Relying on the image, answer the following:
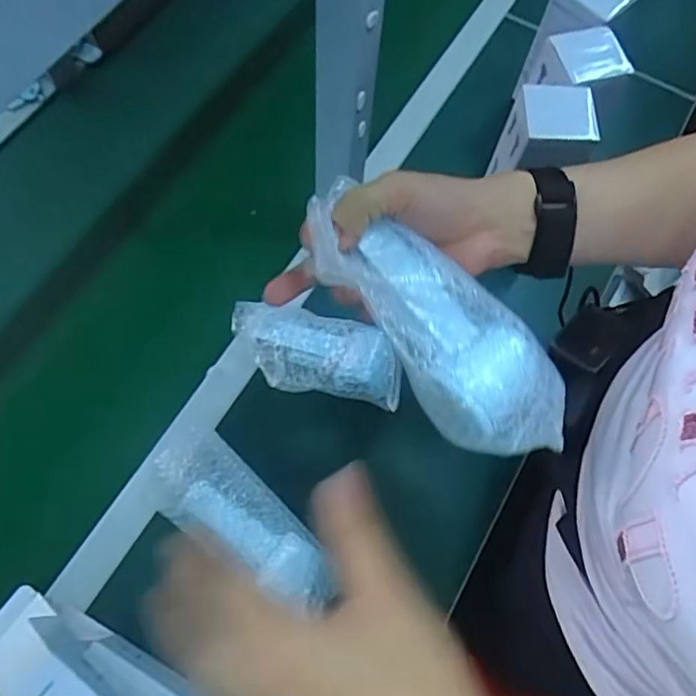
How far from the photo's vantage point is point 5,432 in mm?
993

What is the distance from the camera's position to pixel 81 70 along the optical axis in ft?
2.308

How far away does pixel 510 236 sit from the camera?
0.366 m

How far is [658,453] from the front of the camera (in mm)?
232

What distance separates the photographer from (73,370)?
3.303 ft

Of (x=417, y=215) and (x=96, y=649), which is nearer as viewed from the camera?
(x=417, y=215)

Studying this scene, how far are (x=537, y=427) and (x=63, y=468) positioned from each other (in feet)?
3.216

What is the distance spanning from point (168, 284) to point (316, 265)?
0.811 metres

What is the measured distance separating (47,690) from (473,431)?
340mm

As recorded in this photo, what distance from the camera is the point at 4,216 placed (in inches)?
30.53

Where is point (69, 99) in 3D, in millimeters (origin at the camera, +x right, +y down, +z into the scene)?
(-356, -317, 746)

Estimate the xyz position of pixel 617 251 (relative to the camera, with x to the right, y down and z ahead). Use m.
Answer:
(0.175, -0.063, 0.381)

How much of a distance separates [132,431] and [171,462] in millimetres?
634

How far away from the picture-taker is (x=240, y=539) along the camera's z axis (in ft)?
1.706

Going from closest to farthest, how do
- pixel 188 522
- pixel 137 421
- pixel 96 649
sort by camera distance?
pixel 96 649
pixel 188 522
pixel 137 421

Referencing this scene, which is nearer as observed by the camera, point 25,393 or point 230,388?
point 230,388

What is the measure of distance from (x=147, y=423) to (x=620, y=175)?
0.977m

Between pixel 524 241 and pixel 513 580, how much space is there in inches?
13.90

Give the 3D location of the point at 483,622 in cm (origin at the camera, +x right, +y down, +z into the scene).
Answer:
(13.0, 26.5, 56.4)

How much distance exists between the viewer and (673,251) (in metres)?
0.386

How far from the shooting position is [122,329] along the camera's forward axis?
1049 mm

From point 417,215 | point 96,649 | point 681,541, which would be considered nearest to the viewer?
point 681,541
